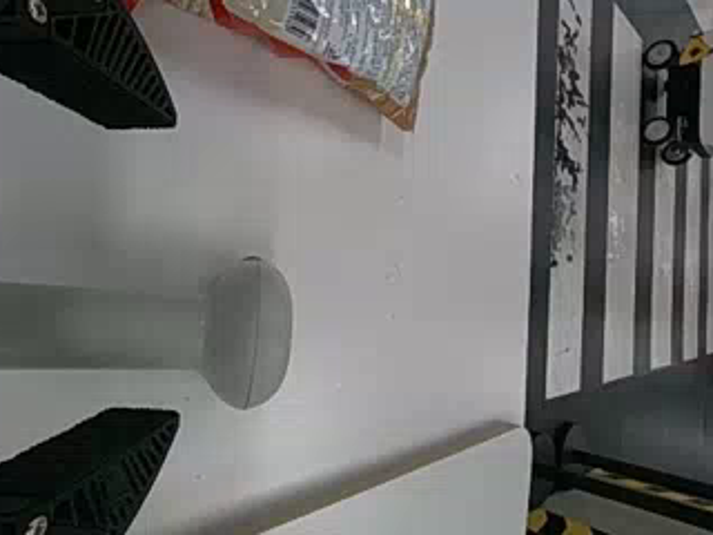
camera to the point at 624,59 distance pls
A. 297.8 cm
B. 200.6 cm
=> A
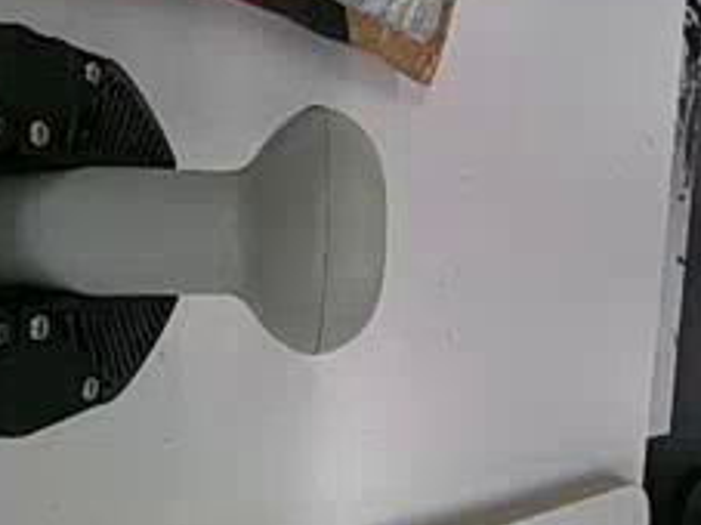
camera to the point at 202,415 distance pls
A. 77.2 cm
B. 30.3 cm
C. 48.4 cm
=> B
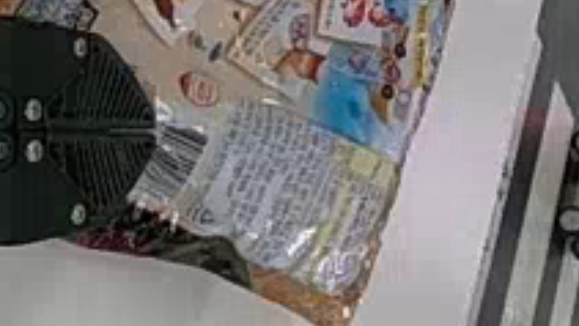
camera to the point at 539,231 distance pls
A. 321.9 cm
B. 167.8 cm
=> A
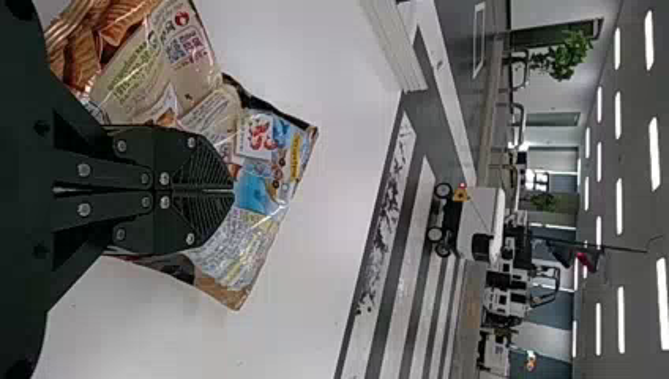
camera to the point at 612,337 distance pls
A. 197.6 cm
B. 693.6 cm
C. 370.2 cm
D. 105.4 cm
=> B
